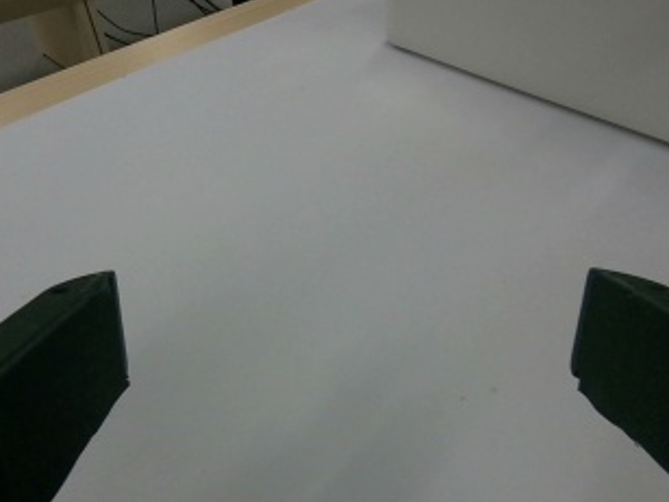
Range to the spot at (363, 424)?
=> about 185 mm
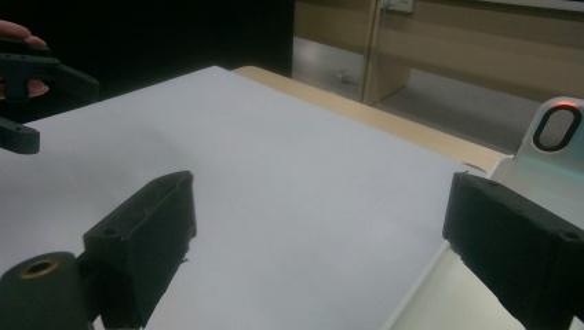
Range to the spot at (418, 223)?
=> about 304 mm
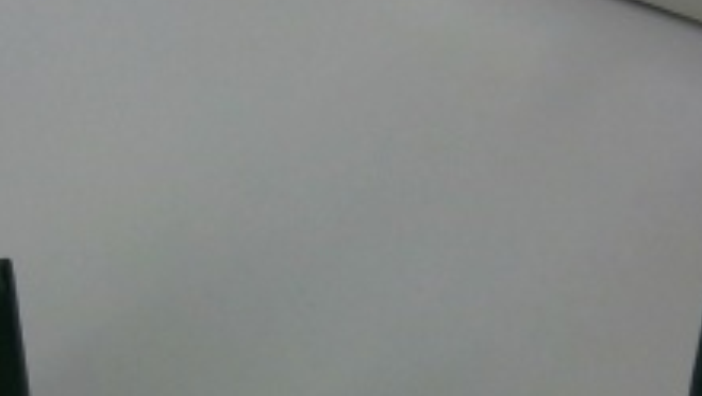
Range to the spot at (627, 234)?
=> about 254 mm
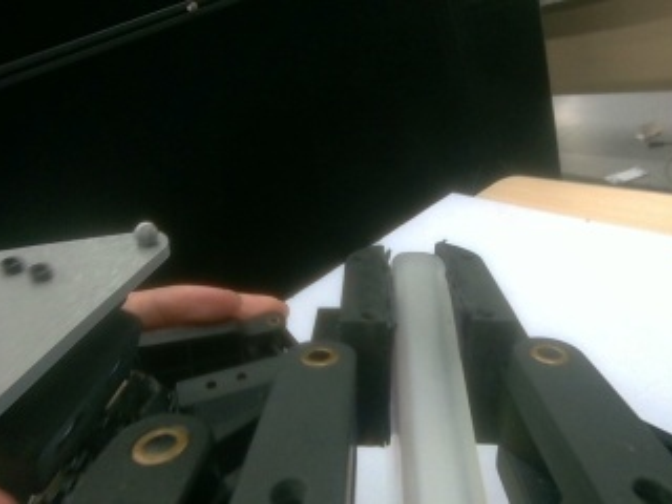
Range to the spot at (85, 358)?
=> about 127 mm
